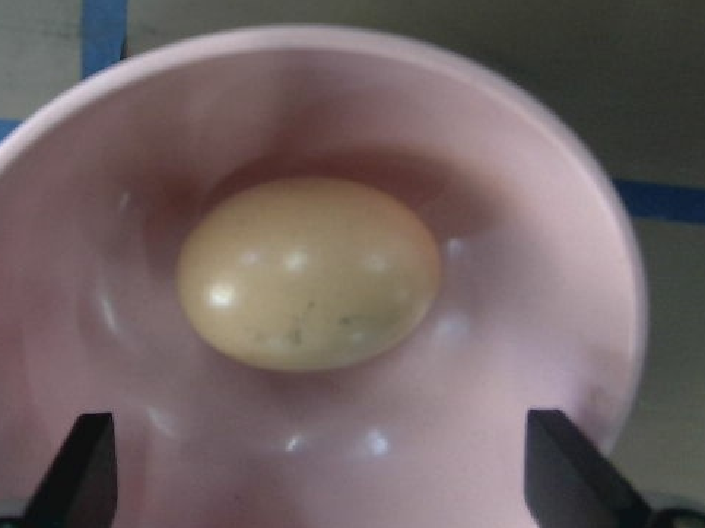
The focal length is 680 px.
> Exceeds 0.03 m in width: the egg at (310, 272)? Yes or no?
yes
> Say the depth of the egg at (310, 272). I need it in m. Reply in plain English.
I'd estimate 0.14 m.
